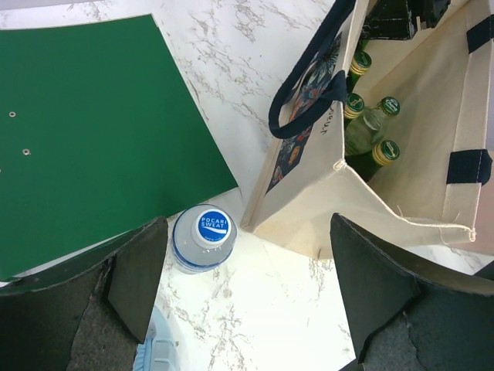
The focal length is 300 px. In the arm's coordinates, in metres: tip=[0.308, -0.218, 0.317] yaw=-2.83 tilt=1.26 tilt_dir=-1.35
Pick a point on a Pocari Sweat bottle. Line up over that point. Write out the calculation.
Pocari Sweat bottle: at (202, 236)
Going straight down, the gripper lands at: (210, 260)
Gap right in the picture: about -0.012 m
Gap up in the picture: about 0.013 m
Picture right, in the arm's axes = (cos(yaw), sin(yaw)) = (cos(-2.83), sin(-2.83)) = (-0.952, -0.307)
Picture up, in the arm's axes = (-sin(yaw), cos(yaw)) = (0.307, -0.952)
Move = gap right * picture right + gap up * picture up = -0.012 * (-0.952, -0.307) + 0.013 * (0.307, -0.952) = (0.015, -0.009) m
Target = tip + move = (0.308, -0.218) + (0.015, -0.009) = (0.323, -0.227) m
Distance to move = sqrt(0.015^2 + (-0.009)^2) = 0.017 m
Already lined up (within 0.02 m)? 0.017 < 0.02, so yes
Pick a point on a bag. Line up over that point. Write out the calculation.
Bag: at (409, 185)
Going straight down, the gripper lands at: (210, 260)
Gap right in the picture: about 0.216 m
Gap up in the picture: about 0.085 m
Picture right, in the arm's axes = (cos(yaw), sin(yaw)) = (cos(-2.83), sin(-2.83)) = (-0.952, -0.307)
Picture up, in the arm's axes = (-sin(yaw), cos(yaw)) = (0.307, -0.952)
Move = gap right * picture right + gap up * picture up = 0.216 * (-0.952, -0.307) + 0.085 * (0.307, -0.952) = (-0.180, -0.147) m
Target = tip + move = (0.308, -0.218) + (-0.180, -0.147) = (0.128, -0.365) m
Distance to move = sqrt((-0.180)^2 + (-0.147)^2) = 0.232 m
Already lined up (within 0.02 m)? 0.232 >= 0.02, so no
